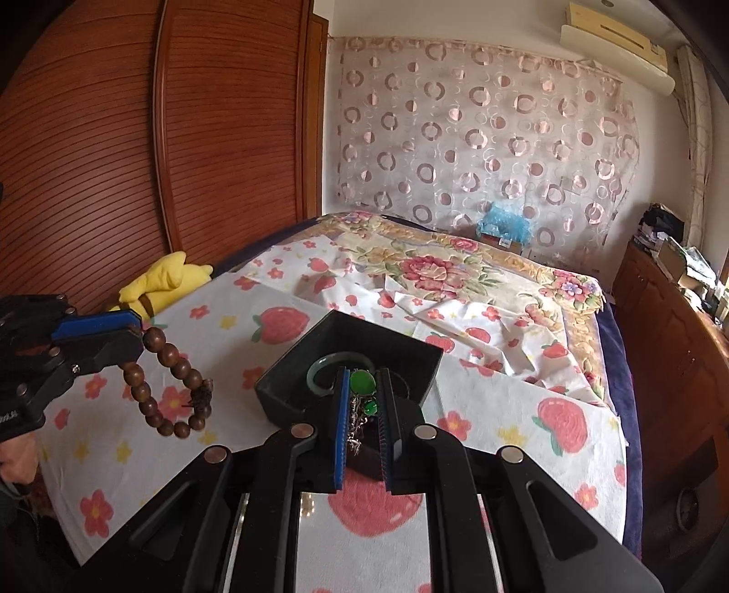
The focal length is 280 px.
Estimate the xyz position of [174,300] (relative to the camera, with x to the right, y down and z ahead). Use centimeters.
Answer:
(-46.3, -1.8, 57.5)

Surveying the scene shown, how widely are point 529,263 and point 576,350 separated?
552mm

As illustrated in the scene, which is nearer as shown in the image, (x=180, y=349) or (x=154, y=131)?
(x=180, y=349)

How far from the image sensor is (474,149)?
1.59 meters

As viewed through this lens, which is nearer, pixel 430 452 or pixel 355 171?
pixel 430 452

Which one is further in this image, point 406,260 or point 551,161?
point 551,161

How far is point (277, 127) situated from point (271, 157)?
0.14 m

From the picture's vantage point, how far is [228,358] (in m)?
0.31

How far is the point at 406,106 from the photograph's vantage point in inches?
63.55

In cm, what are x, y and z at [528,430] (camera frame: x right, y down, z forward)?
(17.5, 13.1, 24.0)

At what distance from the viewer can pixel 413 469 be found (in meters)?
0.07

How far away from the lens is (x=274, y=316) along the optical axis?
0.38 metres

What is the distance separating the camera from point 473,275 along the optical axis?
107.6cm

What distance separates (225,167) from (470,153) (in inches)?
61.24

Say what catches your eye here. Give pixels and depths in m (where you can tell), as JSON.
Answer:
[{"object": "green-stone pendant necklace", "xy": [362, 382]}, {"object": "pale green bangle", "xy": [317, 367]}, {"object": "wooden sliding wardrobe", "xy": [136, 136]}, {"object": "box", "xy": [400, 351], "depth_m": 0.282}]

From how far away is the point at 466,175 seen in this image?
1.72 m

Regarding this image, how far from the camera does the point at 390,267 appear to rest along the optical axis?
3.559 ft

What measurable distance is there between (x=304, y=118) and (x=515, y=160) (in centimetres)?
137.0
